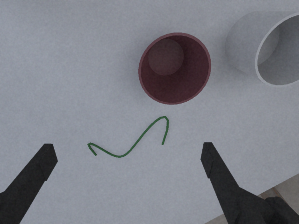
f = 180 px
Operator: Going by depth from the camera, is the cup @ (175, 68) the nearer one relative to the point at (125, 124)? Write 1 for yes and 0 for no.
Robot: 1
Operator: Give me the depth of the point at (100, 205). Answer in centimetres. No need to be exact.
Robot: 46 cm.
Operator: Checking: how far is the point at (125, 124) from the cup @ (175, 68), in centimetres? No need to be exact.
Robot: 14 cm.
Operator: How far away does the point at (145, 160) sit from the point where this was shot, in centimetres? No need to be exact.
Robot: 39 cm.
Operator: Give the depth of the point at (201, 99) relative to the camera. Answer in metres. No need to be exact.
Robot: 0.33 m.
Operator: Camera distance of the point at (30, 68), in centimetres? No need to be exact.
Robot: 28 cm.
